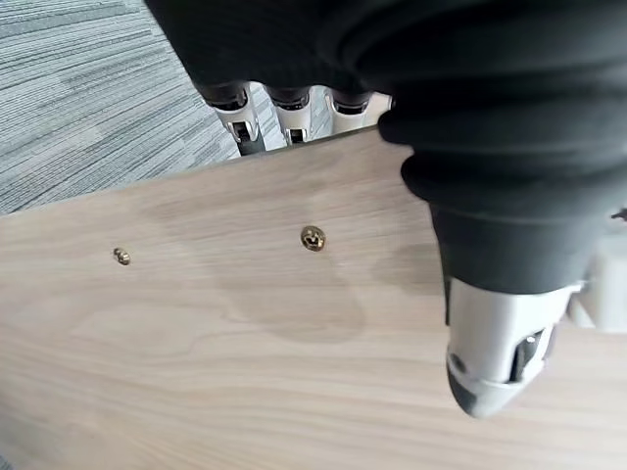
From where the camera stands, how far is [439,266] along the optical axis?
9.3 centimetres

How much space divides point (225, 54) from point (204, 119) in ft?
3.484

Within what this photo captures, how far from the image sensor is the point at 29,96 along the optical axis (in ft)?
2.276

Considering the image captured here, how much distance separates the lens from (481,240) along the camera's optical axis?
0.062 m

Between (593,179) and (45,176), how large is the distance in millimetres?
950

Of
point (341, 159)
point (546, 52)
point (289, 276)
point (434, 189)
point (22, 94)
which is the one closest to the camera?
point (546, 52)

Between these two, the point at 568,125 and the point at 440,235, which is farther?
the point at 440,235

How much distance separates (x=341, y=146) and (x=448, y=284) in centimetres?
5.1

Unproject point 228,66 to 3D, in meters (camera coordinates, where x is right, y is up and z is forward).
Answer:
(-0.025, 0.051, 0.084)

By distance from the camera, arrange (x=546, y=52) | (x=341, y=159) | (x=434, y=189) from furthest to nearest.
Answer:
(x=341, y=159) → (x=434, y=189) → (x=546, y=52)

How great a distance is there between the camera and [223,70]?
0.285ft

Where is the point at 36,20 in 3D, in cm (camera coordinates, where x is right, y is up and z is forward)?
(-67.7, 55.4, 71.5)

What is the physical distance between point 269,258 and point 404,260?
0.185 feet

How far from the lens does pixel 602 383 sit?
0.093 meters

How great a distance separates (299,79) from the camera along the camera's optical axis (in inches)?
3.28

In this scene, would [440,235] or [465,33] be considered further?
[440,235]

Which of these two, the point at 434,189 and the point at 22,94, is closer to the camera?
the point at 434,189

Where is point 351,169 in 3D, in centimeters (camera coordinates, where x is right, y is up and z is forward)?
(1.0, 2.6, 9.6)

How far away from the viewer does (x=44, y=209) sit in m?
0.170

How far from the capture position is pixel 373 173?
9.3cm

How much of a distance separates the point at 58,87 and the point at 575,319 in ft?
3.437

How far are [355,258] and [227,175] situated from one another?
0.057 m

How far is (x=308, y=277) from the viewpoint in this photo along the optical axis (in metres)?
0.125
